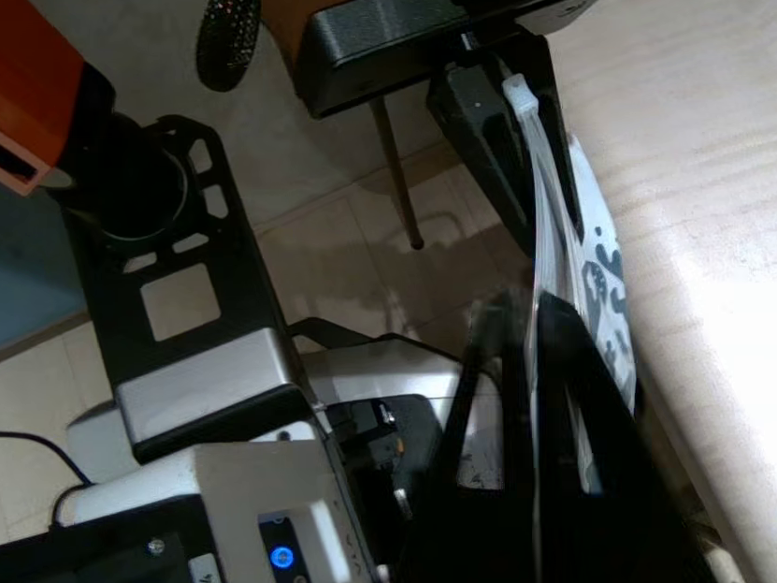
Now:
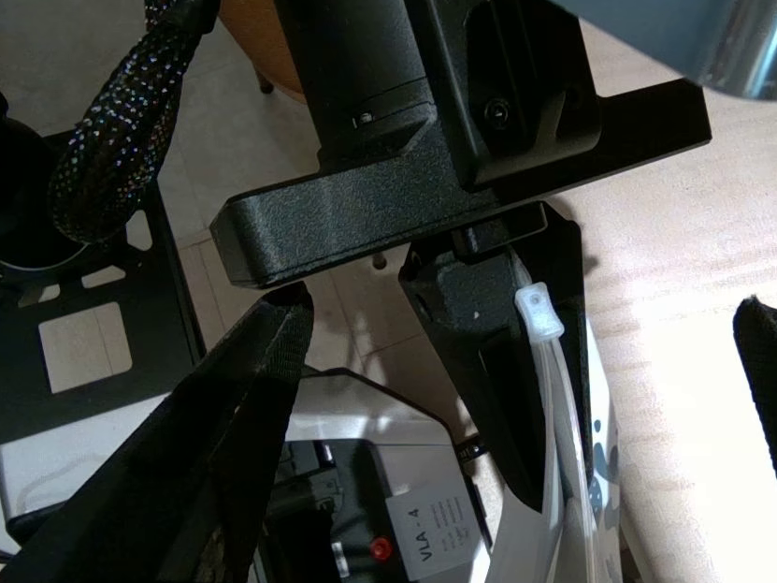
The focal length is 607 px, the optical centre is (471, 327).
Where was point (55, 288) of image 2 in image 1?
[152, 255]
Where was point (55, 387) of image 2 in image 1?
[158, 337]
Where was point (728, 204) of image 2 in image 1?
[707, 101]
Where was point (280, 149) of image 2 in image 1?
[317, 147]
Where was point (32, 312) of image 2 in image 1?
[135, 276]
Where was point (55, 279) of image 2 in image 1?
[152, 247]
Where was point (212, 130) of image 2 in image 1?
[255, 136]
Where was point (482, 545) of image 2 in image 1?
hidden
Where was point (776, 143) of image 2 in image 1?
[744, 48]
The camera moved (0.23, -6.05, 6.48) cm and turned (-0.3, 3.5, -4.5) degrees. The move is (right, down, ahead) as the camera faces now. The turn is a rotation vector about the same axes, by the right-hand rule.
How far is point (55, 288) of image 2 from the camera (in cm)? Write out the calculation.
In image 1: (152, 255)
Lens distortion: small
Corrected for the turn = (152, 255) rotated by (0.3, -3.5, 4.5) degrees = (110, 222)
Parallax in y = 222 − 288 = -66 px
Pixels from centre = 222 − 327 = -105 px
Depth = (focal length × move down − pixels from centre × move ahead) / parallax = (607 × (-6.05) − (-105) × 6.48) / (-66) = (-3672.35 − (-680.4)) / (-66) = -2991.95 / (-66) = 45.3 cm
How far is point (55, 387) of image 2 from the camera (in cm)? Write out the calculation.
In image 1: (158, 337)
Lens distortion: small
Corrected for the turn = (158, 337) rotated by (0.3, -3.5, 4.5) degrees = (110, 307)
Parallax in y = 307 − 387 = -80 px
Pixels from centre = 307 − 327 = -20 px
Depth = (focal length × move down − pixels from centre × move ahead) / parallax = (607 × (-6.05) − (-20) × 6.48) / (-80) = (-3672.35 − (-129.6)) / (-80) = -3542.75 / (-80) = 44.3 cm
